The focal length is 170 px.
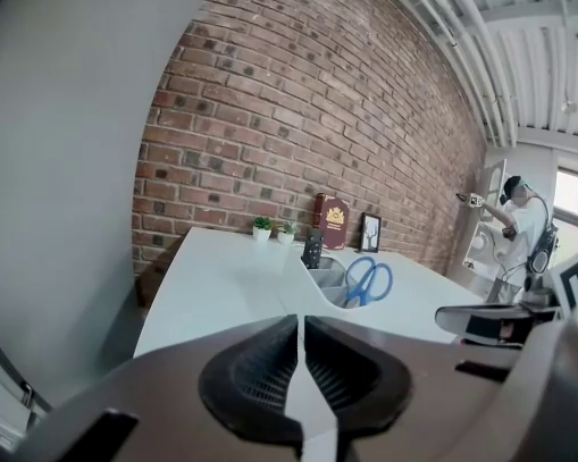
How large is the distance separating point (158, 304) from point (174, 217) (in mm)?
407

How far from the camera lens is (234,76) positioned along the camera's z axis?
0.45 m

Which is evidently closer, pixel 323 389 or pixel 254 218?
pixel 323 389

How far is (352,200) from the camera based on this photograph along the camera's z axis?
31.30 inches

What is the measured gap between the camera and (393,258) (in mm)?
883

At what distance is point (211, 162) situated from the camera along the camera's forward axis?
529 mm

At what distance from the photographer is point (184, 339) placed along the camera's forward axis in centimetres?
18.0

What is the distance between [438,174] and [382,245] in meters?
0.82

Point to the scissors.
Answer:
[368,278]

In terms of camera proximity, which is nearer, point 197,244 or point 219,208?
point 197,244

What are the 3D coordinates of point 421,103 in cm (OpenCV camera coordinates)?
(85.5, -84.0, 77.9)

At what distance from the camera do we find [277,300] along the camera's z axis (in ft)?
1.04

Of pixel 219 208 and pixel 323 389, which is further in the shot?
pixel 219 208

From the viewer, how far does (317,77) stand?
1.787ft

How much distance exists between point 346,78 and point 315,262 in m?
0.81

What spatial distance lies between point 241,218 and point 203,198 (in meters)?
0.15

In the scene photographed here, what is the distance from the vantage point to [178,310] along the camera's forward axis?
222mm

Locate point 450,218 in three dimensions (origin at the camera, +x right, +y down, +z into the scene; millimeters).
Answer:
(1694, -134, 1377)
